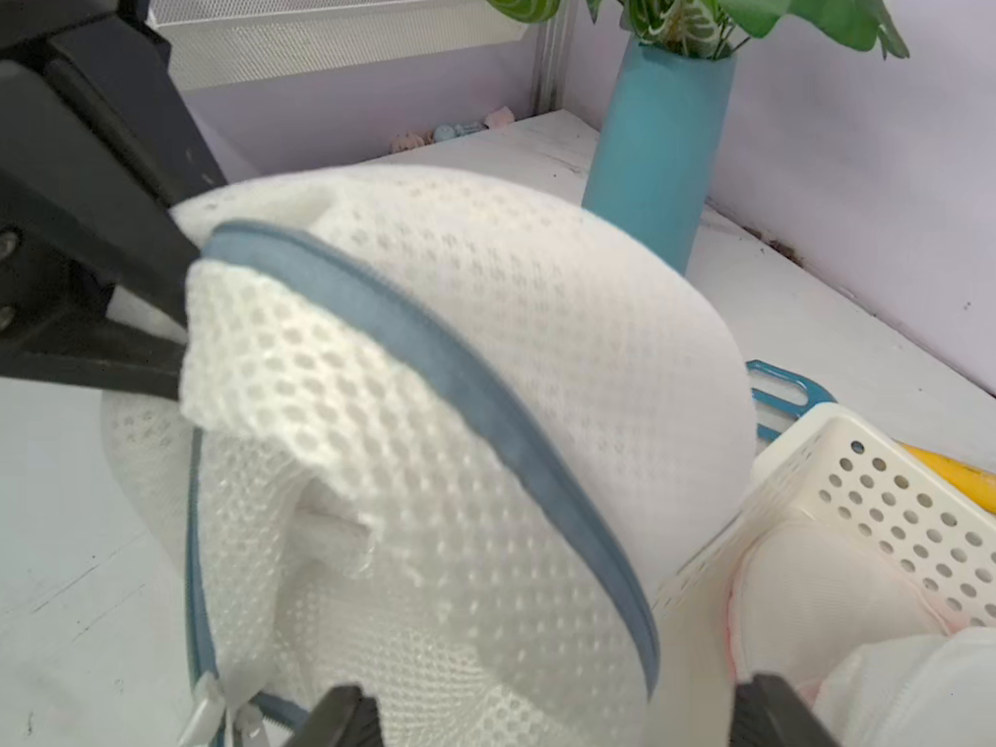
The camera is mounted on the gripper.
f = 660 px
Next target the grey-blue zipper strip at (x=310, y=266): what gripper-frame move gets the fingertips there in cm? left 3.7, up 5.3, forward 2.9
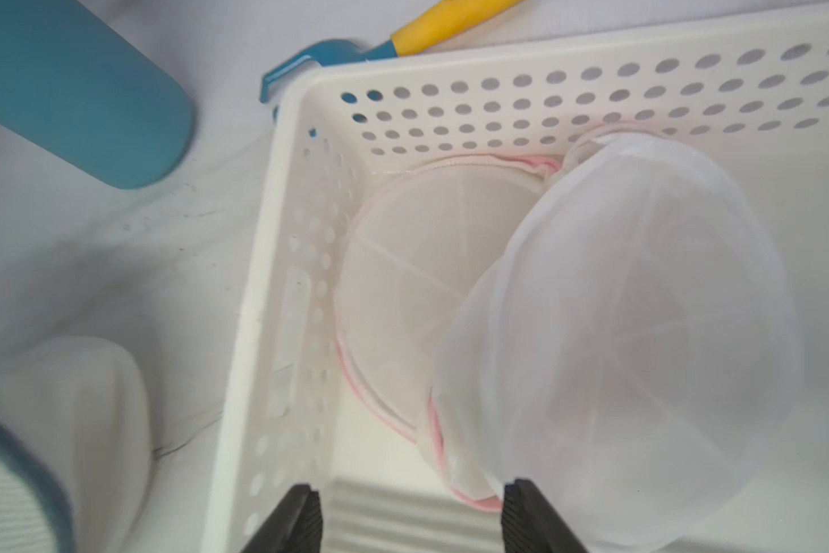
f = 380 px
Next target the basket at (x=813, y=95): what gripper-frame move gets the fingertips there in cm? right 17.9, up 8.2, forward 12.5
